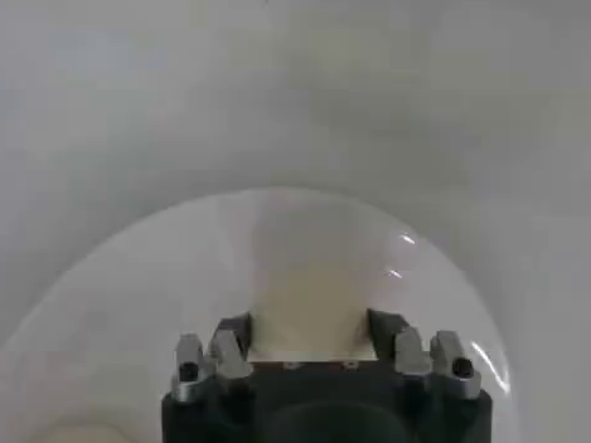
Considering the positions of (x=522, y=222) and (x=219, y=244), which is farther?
(x=522, y=222)

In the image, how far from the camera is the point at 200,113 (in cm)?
22.8

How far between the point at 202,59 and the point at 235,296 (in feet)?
0.433

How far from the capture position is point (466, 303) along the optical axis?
0.849 feet

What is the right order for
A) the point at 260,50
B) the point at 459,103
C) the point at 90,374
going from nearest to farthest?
the point at 90,374, the point at 260,50, the point at 459,103

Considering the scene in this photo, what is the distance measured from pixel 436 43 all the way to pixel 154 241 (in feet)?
0.695

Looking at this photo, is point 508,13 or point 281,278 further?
point 508,13

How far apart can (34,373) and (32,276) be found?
0.049m

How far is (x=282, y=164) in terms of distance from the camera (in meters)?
0.238

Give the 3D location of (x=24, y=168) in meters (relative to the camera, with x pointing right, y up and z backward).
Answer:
(-0.138, 0.027, -0.206)

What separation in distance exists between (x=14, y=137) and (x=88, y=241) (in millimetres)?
63

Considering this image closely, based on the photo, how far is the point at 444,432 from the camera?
4.53 inches

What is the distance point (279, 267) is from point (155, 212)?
2.88 inches

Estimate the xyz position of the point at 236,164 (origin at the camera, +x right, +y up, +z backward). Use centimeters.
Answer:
(-3.3, 3.2, -23.1)

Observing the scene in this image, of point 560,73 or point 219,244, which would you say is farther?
point 560,73

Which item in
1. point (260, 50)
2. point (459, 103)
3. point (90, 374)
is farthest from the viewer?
point (459, 103)

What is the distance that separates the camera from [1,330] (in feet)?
0.661

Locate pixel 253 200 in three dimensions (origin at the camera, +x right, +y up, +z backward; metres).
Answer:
(-0.023, 0.011, -0.225)

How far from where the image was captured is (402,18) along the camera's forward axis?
0.848 ft

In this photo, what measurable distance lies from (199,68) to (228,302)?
13.0 centimetres

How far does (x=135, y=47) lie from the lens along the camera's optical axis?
0.220m

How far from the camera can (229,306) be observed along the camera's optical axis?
22.1cm

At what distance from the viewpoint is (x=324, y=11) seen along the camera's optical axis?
0.808ft
